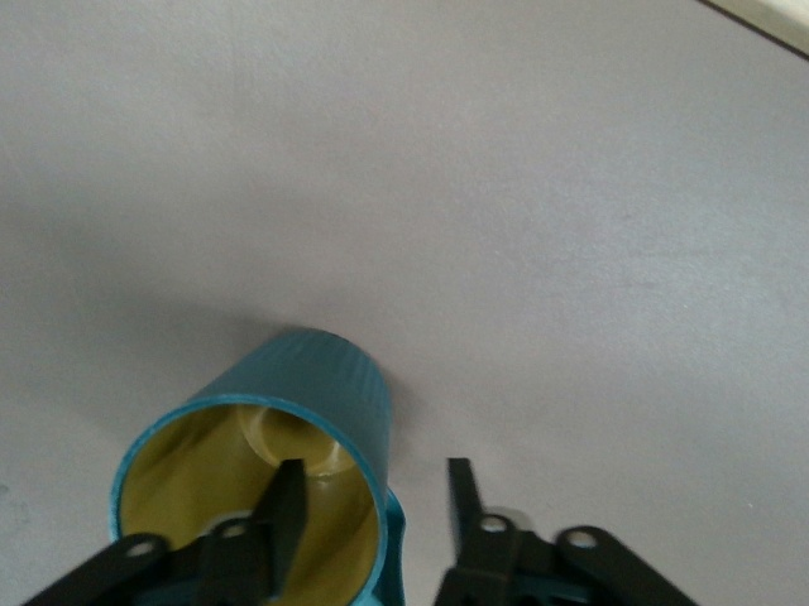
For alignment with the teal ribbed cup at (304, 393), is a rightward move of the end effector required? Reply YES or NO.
NO
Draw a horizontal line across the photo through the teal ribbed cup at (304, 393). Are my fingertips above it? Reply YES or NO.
NO
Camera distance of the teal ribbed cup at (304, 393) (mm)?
160 millimeters
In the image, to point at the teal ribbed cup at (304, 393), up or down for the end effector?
Up
